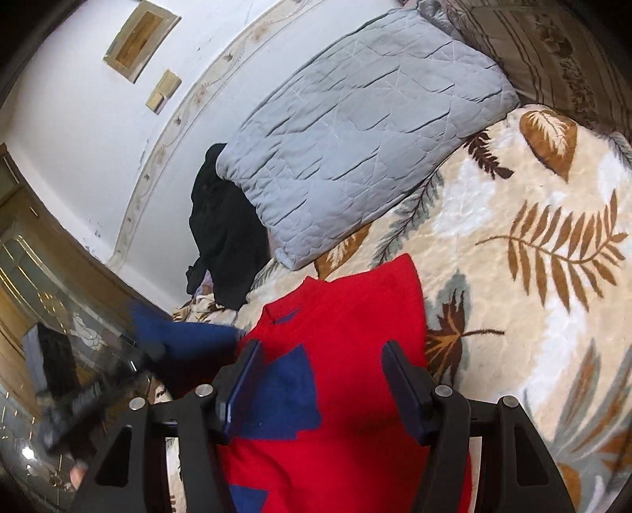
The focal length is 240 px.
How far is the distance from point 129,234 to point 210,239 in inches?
32.03

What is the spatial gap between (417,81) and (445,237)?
277mm

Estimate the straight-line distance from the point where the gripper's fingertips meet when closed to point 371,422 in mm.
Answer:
118

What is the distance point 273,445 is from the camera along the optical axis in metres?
0.23

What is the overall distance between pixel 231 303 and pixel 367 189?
0.43m

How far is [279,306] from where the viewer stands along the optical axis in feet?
1.38

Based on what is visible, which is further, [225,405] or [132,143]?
[132,143]

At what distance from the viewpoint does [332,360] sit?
26.3 cm

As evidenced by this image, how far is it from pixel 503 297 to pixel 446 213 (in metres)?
0.14

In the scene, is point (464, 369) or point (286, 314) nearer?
point (464, 369)

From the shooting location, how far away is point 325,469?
17.7 cm

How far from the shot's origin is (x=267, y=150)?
0.41m

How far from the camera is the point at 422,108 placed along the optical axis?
284mm

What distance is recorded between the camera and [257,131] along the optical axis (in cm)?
41.3

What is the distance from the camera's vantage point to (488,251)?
0.21m

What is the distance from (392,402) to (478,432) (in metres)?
0.14

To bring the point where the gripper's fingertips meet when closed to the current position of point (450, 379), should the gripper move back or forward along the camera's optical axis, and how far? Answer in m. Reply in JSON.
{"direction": "forward", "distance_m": 0.044}

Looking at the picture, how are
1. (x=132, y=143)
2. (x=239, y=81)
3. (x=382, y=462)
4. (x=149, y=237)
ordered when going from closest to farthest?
(x=382, y=462) → (x=239, y=81) → (x=132, y=143) → (x=149, y=237)

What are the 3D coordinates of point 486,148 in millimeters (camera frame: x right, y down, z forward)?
(241, -187, 253)

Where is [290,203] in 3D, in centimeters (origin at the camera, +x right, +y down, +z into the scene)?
(-5.0, -12.5, 39.1)

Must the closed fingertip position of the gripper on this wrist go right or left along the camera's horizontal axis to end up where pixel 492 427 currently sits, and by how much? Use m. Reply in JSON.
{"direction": "right", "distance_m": 0.060}

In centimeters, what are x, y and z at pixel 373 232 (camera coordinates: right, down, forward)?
(8.4, -7.1, 37.0)

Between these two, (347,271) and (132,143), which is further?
(132,143)

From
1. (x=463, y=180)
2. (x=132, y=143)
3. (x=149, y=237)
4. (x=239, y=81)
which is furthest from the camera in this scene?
(x=149, y=237)

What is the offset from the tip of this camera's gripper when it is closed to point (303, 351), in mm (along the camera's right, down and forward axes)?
(-22, 57, 169)

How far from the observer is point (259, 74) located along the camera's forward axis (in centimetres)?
54.9

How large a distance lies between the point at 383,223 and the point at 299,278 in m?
0.18
